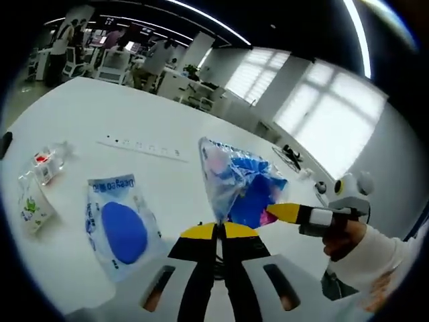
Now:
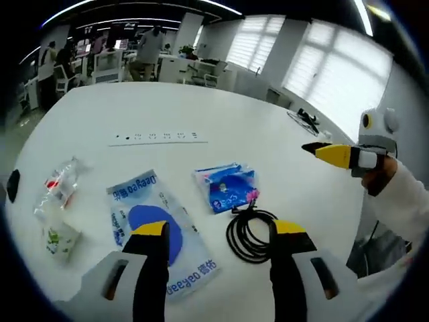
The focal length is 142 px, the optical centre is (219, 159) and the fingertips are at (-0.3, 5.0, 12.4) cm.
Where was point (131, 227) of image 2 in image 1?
[102, 220]
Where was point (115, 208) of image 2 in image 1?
[92, 200]
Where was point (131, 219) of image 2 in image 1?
[104, 212]
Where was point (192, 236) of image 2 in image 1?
[156, 241]
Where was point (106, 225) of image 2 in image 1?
[79, 212]
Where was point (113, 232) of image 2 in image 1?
[85, 220]
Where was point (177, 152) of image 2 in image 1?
[158, 165]
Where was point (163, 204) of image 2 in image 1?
[136, 207]
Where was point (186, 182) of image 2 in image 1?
[159, 193]
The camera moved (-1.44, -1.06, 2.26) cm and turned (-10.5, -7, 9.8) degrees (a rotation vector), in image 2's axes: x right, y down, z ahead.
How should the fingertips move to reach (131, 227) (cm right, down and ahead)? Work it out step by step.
Same point in image 1: (102, 220)
Lens distortion: too large to triangulate
Depth by eye ≈ 17.6 cm
Right of the camera ≈ -14.2 cm
Down from the camera ≈ 10.9 cm
Offset = (right, down, depth) − fingertips = (-14.2, 10.9, 17.6) − (-0.3, 5.0, 12.4) = (-13.9, 5.9, 5.2) cm
Between the fingers? no
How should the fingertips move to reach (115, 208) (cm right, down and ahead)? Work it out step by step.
Same point in image 1: (92, 200)
Lens distortion: too large to triangulate
Depth by eye ≈ 18.3 cm
Right of the camera ≈ -17.7 cm
Down from the camera ≈ 8.3 cm
Offset = (right, down, depth) − fingertips = (-17.7, 8.3, 18.3) − (-0.3, 5.0, 12.4) = (-17.4, 3.3, 5.9) cm
Between the fingers? no
